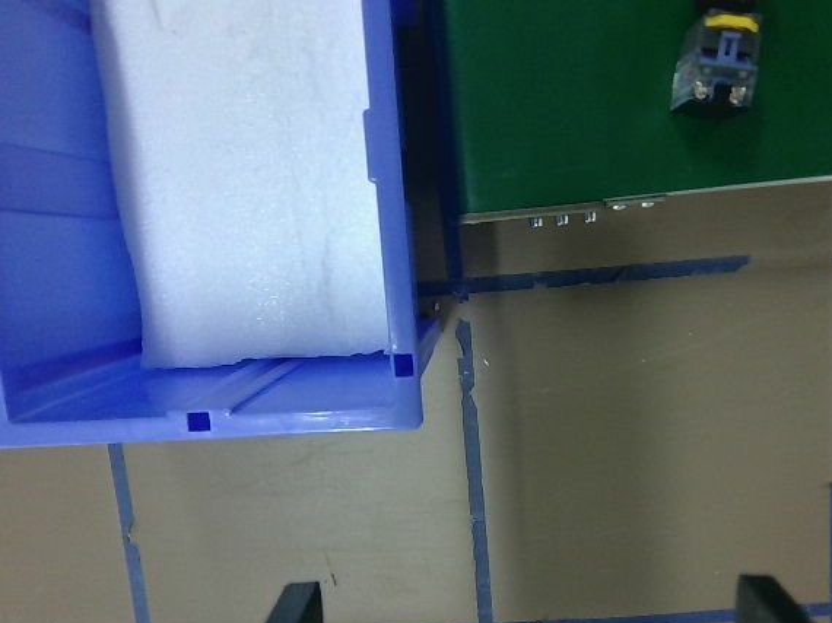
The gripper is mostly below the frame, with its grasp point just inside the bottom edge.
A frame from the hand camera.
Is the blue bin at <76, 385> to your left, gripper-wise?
Yes
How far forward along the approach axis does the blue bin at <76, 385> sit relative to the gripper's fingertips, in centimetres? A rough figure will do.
It's 20 cm.
